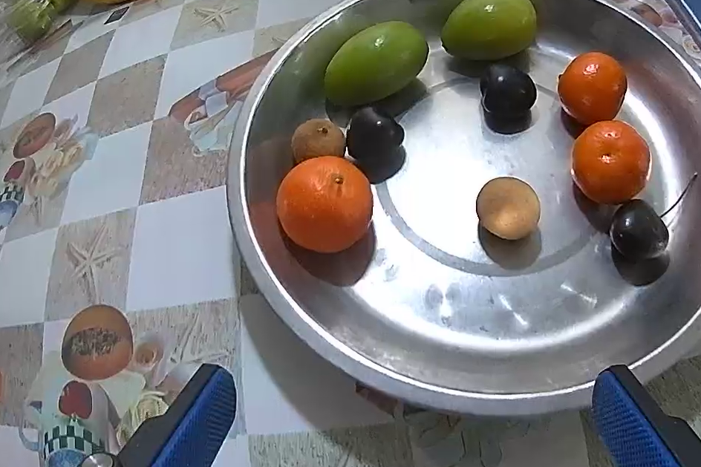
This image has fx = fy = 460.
Is the orange at (324, 199) more than 23 mm in width?
Options: Yes | No
-> Yes
What's the distance from my viewpoint to the small brown fruit at (315, 139)?
Options: 139 mm | 196 mm | 274 mm | 385 mm
-> 196 mm
How far back from the lens is the orange at (324, 199)?
Options: 171 mm | 107 mm
-> 171 mm
